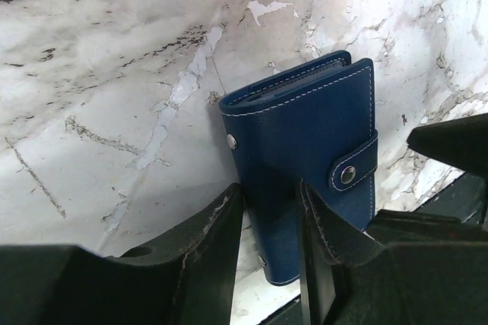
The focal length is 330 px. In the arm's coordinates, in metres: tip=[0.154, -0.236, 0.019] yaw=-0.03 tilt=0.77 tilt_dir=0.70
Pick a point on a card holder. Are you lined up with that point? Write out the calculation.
Card holder: pixel (299, 118)
Spot straight below the gripper: (269, 189)
Error right in the picture ≈ 0.009 m
Error up in the picture ≈ 0.035 m
Picture right, in the arm's axes = (cos(yaw), sin(yaw)) = (cos(-0.03), sin(-0.03)) = (1.000, -0.030)
Picture up, in the arm's axes = (-sin(yaw), cos(yaw)) = (0.030, 1.000)
Move = error right × picture right + error up × picture up = 0.009 × (1.000, -0.030) + 0.035 × (0.030, 1.000) = (0.010, 0.035) m
New position = tip + move = (0.154, -0.236) + (0.010, 0.035) = (0.164, -0.201) m
Length of the move = √(0.010² + 0.035²) = 0.036 m
Lined up (within 0.02 m)? 0.036 ≥ 0.02, so no
